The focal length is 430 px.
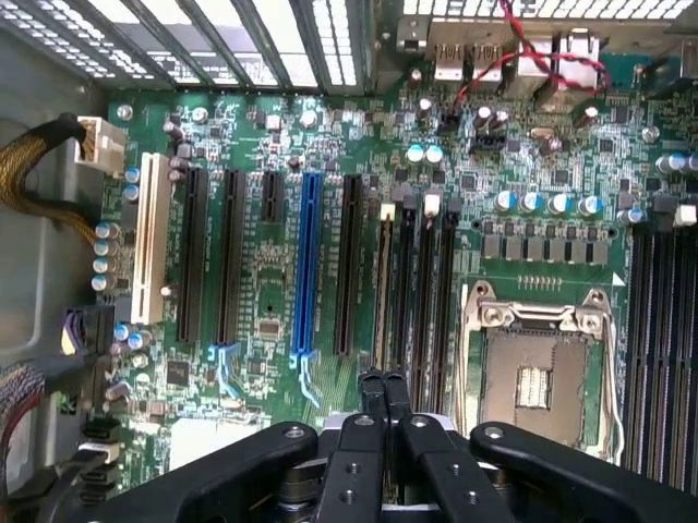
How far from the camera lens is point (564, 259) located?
20.8 centimetres

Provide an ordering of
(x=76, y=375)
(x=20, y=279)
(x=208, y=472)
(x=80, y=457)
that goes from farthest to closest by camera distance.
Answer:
(x=80, y=457), (x=20, y=279), (x=76, y=375), (x=208, y=472)

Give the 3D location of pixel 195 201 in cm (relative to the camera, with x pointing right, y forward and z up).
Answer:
(-7.7, 21.5, 3.3)

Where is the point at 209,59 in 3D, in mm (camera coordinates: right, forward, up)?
(-63, 194, 94)

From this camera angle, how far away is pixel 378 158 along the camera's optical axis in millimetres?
220

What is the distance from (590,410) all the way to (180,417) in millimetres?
209

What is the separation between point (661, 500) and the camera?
75 mm

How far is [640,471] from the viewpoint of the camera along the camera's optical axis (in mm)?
206

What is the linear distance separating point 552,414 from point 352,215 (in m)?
0.139

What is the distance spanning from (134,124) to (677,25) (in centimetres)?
25.8

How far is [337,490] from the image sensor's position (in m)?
0.077

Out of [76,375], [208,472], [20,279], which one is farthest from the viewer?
[20,279]

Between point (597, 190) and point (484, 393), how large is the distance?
11.6 cm

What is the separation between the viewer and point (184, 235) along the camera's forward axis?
0.712 ft

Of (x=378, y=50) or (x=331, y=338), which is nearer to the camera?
(x=378, y=50)

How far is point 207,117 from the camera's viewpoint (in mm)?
226

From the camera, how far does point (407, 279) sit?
0.214 metres

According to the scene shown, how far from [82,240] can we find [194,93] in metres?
0.097

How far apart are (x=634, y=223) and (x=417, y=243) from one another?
0.346 feet

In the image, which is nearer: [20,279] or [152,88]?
[20,279]

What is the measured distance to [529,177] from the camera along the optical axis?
214mm

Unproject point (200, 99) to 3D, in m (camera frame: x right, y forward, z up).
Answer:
(-0.079, 0.226, 0.089)
